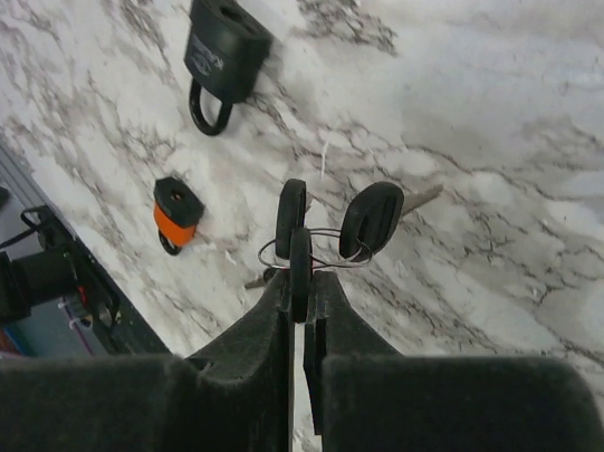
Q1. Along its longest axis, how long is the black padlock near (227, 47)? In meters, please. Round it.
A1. 0.09

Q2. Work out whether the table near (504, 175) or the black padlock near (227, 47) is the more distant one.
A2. black padlock

